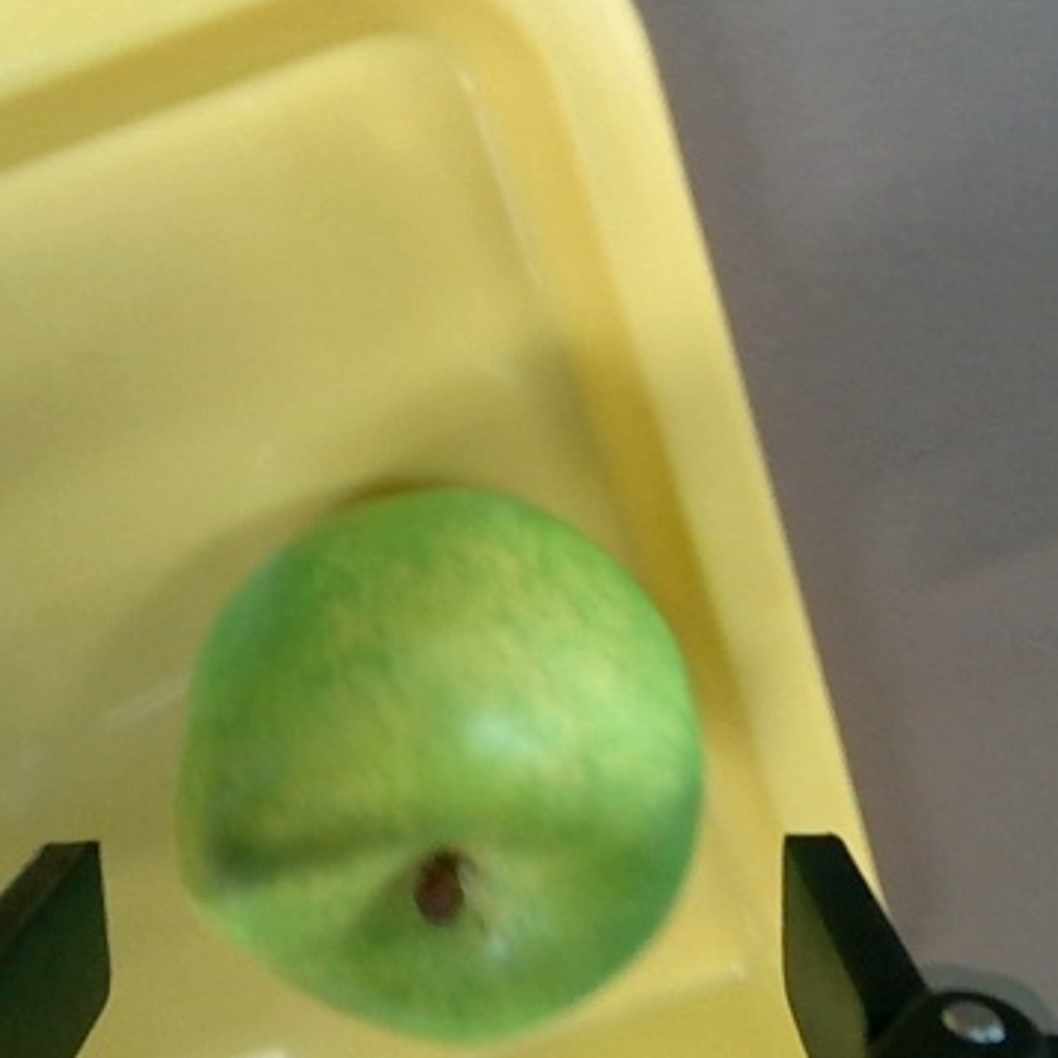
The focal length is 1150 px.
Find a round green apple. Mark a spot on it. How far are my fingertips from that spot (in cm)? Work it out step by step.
Where the fingertips would meet: at (445, 860), depth ~ 16.4 cm
Round green apple: at (444, 759), depth ~ 15.1 cm
Forward = object depth - fingertip depth = 15.1 - 16.4 = -1.3 cm
Right of the fingertips ~ 0.1 cm
Down from the fingertips ~ -1.8 cm
Total distance = sqrt(forward**2 + right**2 + down**2) = sqrt((-1.3)**2 + 0.1**2 + (-1.8)**2) = 2.2 cm
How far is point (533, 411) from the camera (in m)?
0.197
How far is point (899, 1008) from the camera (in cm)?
11.2
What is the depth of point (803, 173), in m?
0.190
